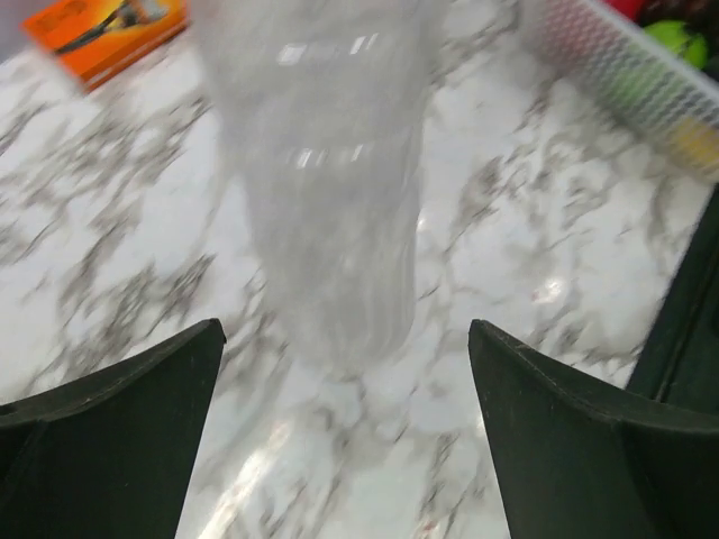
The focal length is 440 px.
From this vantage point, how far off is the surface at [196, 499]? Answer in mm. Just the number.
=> 342
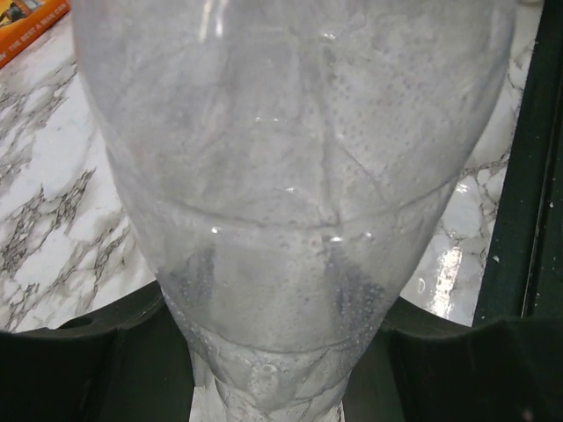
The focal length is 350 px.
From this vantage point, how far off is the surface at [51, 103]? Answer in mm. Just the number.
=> 406
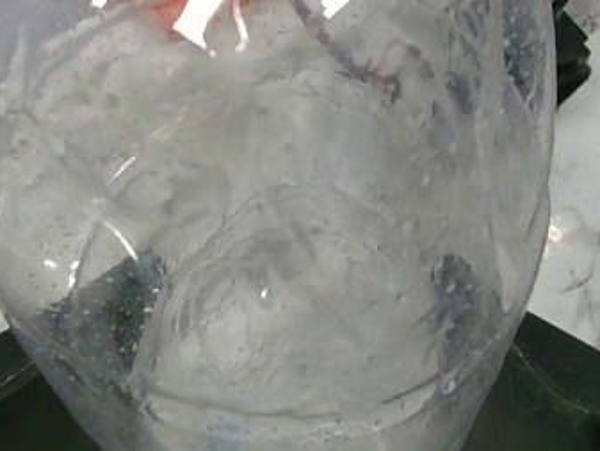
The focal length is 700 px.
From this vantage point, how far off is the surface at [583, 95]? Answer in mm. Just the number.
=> 562
